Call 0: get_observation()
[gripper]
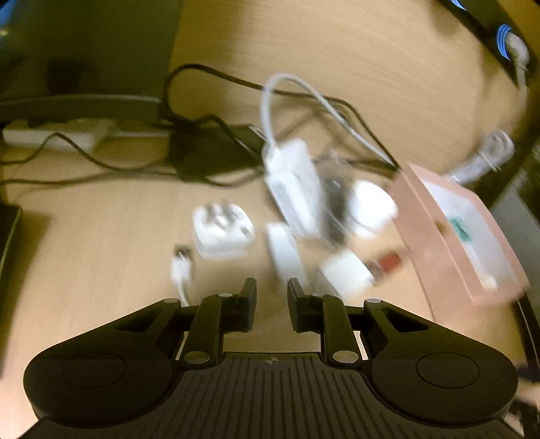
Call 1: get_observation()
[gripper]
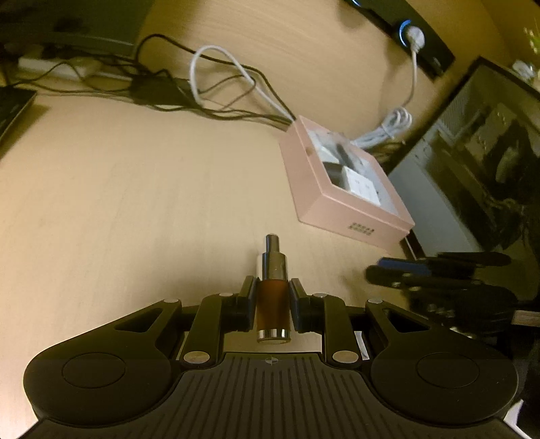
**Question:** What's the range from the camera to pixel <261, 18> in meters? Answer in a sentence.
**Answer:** Pixel <261, 18> is at a depth of 0.321 m.

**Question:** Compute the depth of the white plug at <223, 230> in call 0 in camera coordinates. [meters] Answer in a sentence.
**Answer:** Looking through the camera, the white plug at <223, 230> in call 0 is about 0.187 m away.

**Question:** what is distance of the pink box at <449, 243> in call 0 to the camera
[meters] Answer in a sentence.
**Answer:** The depth of the pink box at <449, 243> in call 0 is 0.210 m.

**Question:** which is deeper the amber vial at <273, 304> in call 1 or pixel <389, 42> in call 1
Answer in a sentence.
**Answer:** Of the pair the amber vial at <273, 304> in call 1 and pixel <389, 42> in call 1, the one farther out is pixel <389, 42> in call 1.

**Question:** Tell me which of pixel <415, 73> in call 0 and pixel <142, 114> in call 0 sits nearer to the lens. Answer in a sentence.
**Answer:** Of pixel <415, 73> in call 0 and pixel <142, 114> in call 0, the camera is closer to pixel <142, 114> in call 0.

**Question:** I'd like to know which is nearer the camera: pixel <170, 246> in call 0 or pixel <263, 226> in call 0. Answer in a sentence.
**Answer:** Between pixel <170, 246> in call 0 and pixel <263, 226> in call 0, the one that comes first in depth is pixel <170, 246> in call 0.

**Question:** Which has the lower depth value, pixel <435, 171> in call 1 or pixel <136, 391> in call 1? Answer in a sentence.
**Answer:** Weighing pixel <435, 171> in call 1 against pixel <136, 391> in call 1 for camera distance, the nearer is pixel <136, 391> in call 1.

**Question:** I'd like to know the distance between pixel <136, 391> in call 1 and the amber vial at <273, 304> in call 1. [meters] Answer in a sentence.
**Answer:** A straight line from pixel <136, 391> in call 1 to the amber vial at <273, 304> in call 1 would be 0.097 m long.

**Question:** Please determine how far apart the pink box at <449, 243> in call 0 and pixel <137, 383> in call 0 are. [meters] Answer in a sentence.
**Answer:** The pink box at <449, 243> in call 0 and pixel <137, 383> in call 0 sit about 0.271 m from each other.

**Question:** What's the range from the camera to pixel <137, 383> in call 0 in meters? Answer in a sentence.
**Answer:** The depth of pixel <137, 383> in call 0 is 0.047 m.

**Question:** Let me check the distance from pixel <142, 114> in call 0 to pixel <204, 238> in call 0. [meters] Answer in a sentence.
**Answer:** The straight-line distance between pixel <142, 114> in call 0 and pixel <204, 238> in call 0 is 0.099 m.

